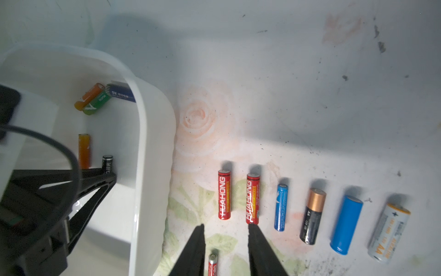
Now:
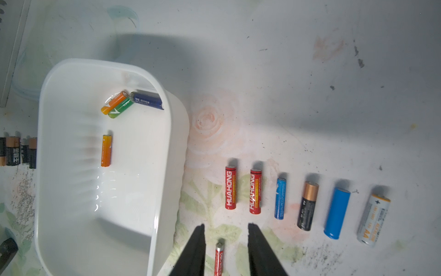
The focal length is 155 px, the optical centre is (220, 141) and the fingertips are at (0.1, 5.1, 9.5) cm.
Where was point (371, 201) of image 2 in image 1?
[387, 212]
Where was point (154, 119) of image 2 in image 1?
[134, 115]
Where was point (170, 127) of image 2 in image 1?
[146, 123]
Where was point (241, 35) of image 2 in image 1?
[236, 13]
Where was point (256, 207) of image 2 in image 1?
[254, 218]
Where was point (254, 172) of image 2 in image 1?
[251, 178]
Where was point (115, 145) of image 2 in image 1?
[93, 146]
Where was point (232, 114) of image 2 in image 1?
[225, 110]
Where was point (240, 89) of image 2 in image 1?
[235, 80]
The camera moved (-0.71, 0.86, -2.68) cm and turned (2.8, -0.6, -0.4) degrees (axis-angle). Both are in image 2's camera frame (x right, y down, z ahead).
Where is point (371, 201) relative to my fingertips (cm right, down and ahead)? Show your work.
Match in image 1: (387, 212)
Lens distortion: small
Without the rotation = (387, 212) rotated by (-2.8, 0.6, 0.4) degrees = (394, 224)
Disparity in x = 394 − 371 = 23 px
Pixels from centre = 394 − 220 = 174 px
Depth = (focal length × move right − pixels from centre × move ahead) / disparity = (155 × (-0.71) − 174 × (-2.68)) / 23 = (-110.05 − (-466.32)) / 23 = 356.27 / 23 = 15.5 cm
Right of the camera ≈ 15.2 cm
Down from the camera ≈ 5.6 cm
Offset = (right, down, depth) − fingertips = (15.2, 5.6, 15.5) − (0.1, 5.1, 9.5) = (15.1, 0.5, 6.0) cm
Between the fingers? no
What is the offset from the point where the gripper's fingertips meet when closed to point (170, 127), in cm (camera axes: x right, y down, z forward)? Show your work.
Match in image 1: (146, 123)
Lens distortion: small
Without the rotation = (146, 123) rotated by (-2.8, 0.6, 0.4) degrees = (148, 130)
Disparity in x = 148 − 170 = -22 px
Pixels from centre = 148 − 220 = -72 px
Depth = (focal length × move right − pixels from centre × move ahead) / disparity = (155 × (-0.71) − (-72) × (-2.68)) / (-22) = (-110.05 − 192.96) / (-22) = -303.01 / (-22) = 13.8 cm
Right of the camera = (x − centre x) × depth / focal length = (170 − 220) × 13.8 / 155 = -4.5 cm
Down from the camera = (y − centre y) × depth / focal length = (127 − 141) × 13.8 / 155 = -1.2 cm
Offset = (right, down, depth) − fingertips = (-4.5, -1.2, 13.8) − (0.1, 5.1, 9.5) = (-4.6, -6.3, 4.3) cm
Between the fingers? no
